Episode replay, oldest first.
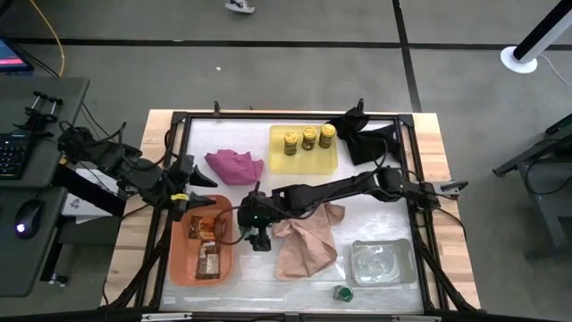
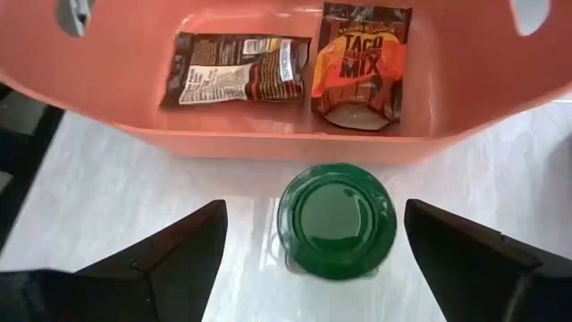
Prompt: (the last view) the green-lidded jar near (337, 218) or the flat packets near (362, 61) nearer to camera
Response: Of the green-lidded jar near (337, 218) and the flat packets near (362, 61), the shallower in depth is the green-lidded jar.

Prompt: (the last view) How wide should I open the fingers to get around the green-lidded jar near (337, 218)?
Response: In reality, the green-lidded jar near (337, 218) is 43 mm wide.

